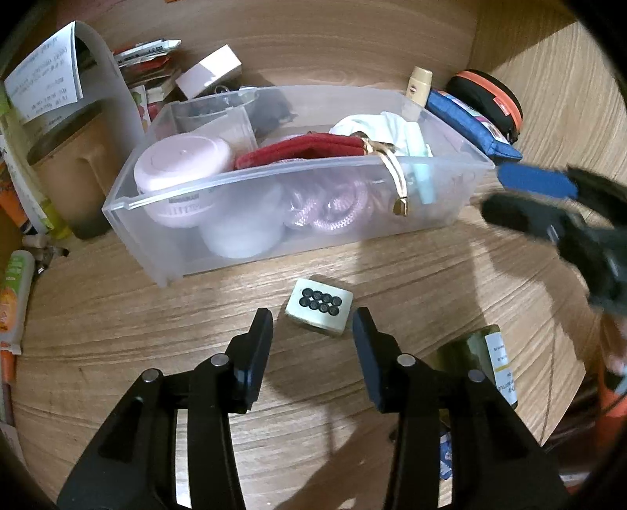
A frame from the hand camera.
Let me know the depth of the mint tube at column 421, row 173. 12.9 cm.
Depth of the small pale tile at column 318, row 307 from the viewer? 12.7 cm.
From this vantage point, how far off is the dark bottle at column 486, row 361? 8.7 cm.
